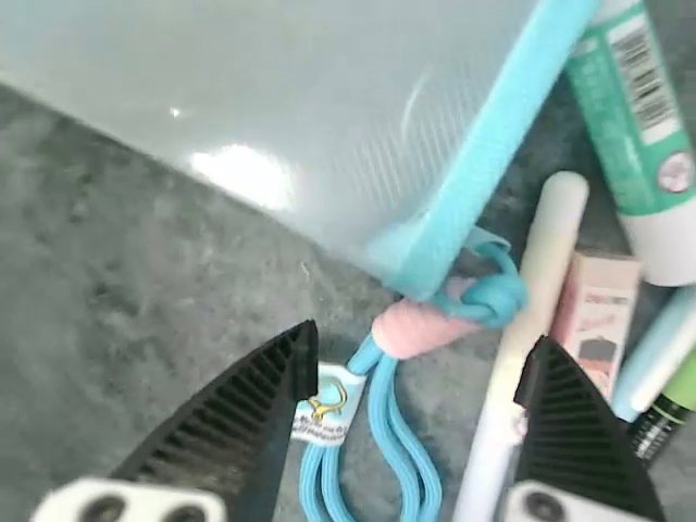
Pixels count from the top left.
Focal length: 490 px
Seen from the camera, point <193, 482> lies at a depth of 7.9 centimeters.
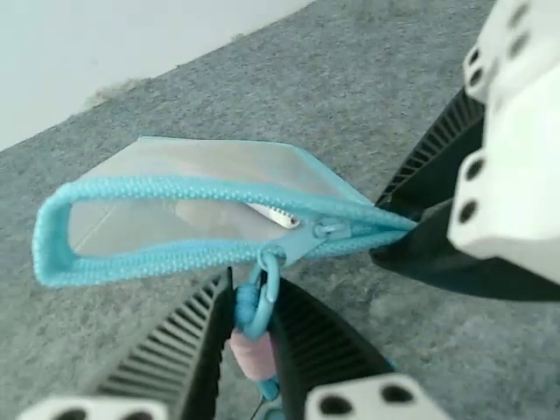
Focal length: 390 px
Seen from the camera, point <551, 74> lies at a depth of 7.2 centimeters.
